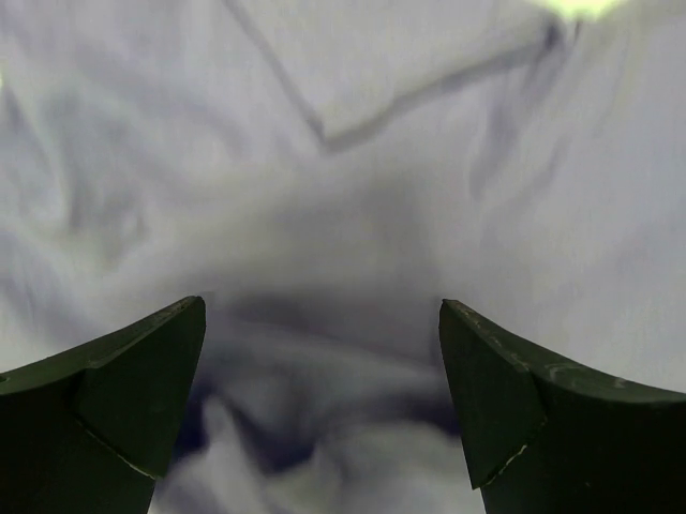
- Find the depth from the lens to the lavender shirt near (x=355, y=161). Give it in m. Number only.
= 0.159
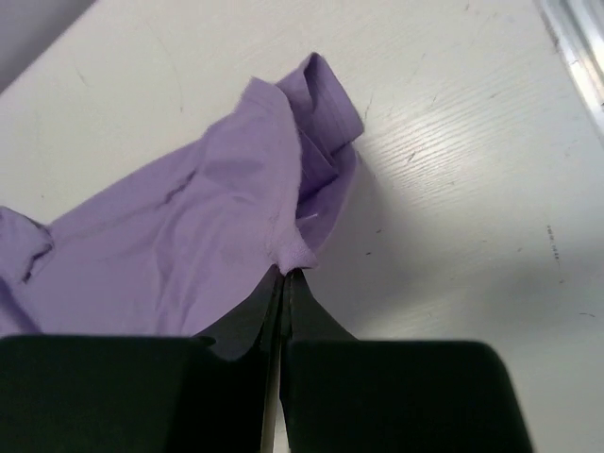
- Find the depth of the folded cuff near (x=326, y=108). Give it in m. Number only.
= 0.313
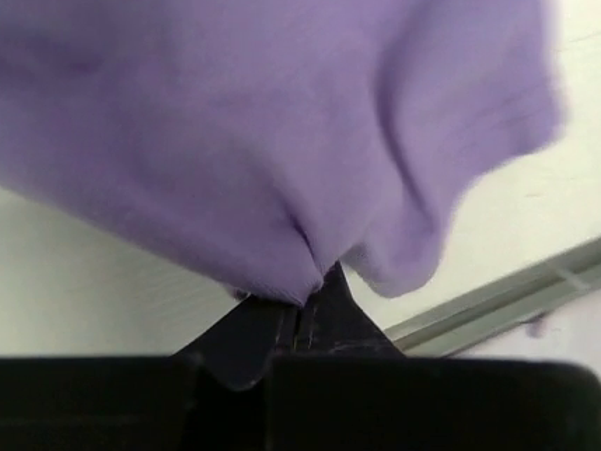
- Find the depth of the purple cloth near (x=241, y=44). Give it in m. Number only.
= 0.135
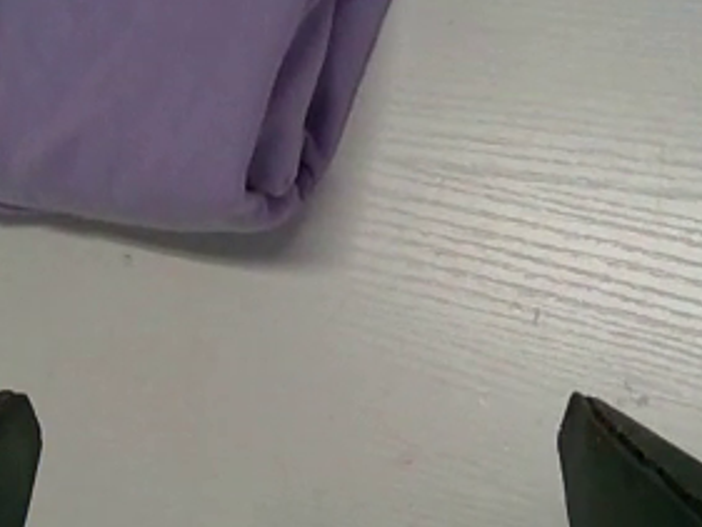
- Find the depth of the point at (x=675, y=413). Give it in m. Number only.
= 0.286
